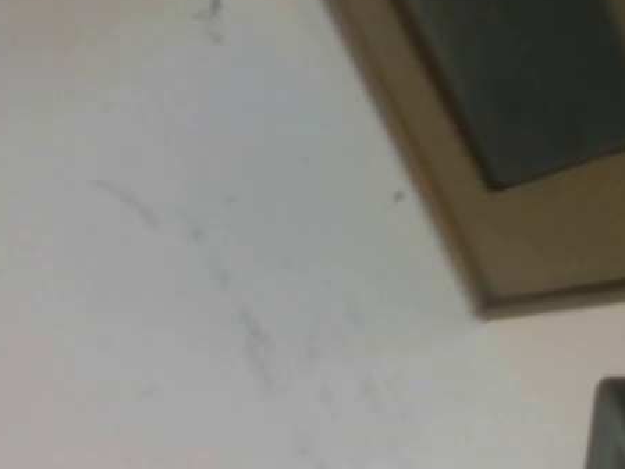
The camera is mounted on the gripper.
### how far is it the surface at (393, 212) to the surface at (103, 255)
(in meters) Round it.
approx 0.13 meters

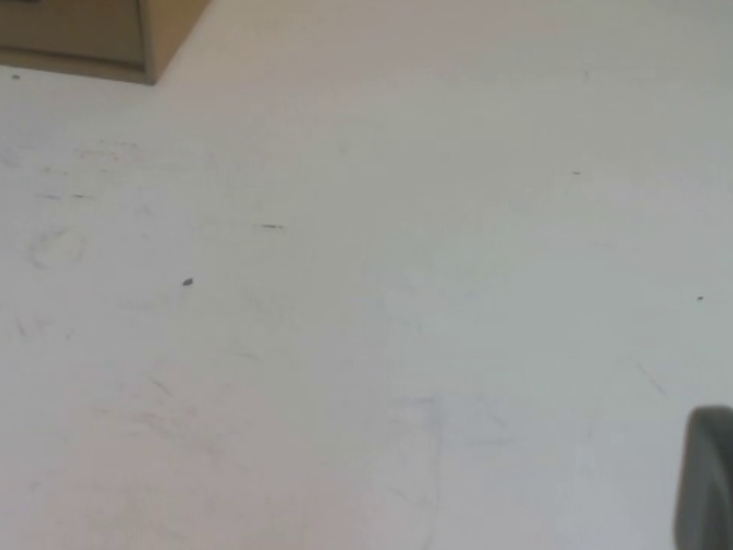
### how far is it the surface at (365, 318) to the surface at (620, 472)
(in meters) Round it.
approx 0.10 meters

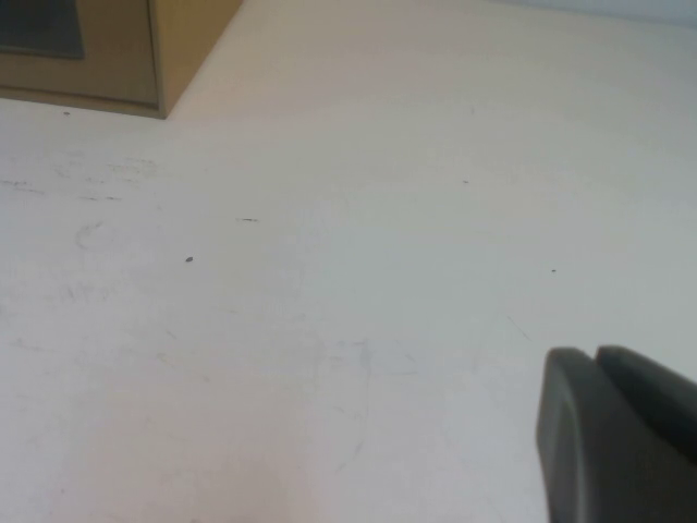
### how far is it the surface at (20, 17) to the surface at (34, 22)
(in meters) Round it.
approx 0.01 meters

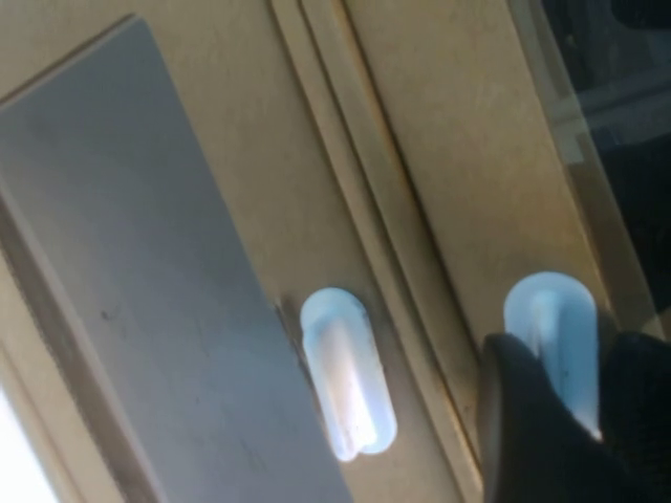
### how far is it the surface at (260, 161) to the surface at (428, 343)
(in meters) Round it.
approx 0.05 meters

